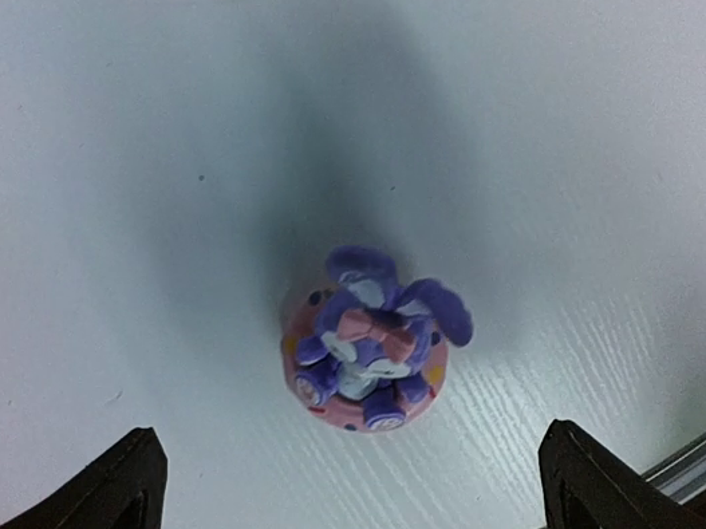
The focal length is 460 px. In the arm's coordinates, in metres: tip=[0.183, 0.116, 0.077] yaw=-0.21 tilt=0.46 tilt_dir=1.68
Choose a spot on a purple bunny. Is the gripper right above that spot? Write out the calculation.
Purple bunny: pixel (365, 356)
Going straight down, the gripper lands at: (373, 385)
Offset right in the picture ≈ -0.002 m
Offset up in the picture ≈ 0.012 m
Picture right, in the arm's axes = (cos(yaw), sin(yaw)) = (cos(-0.21), sin(-0.21)) = (0.978, -0.208)
Picture up, in the arm's axes = (-sin(yaw), cos(yaw)) = (0.208, 0.978)
Move = offset right × picture right + offset up × picture up = -0.002 × (0.978, -0.208) + 0.012 × (0.208, 0.978) = (0.001, 0.012) m
Goal = tip + move = (0.183, 0.116) + (0.001, 0.012) = (0.184, 0.128) m
Distance to move = √(0.001² + 0.012²) = 0.012 m
Lined up (within 0.02 m)? 0.012 < 0.02, so yes
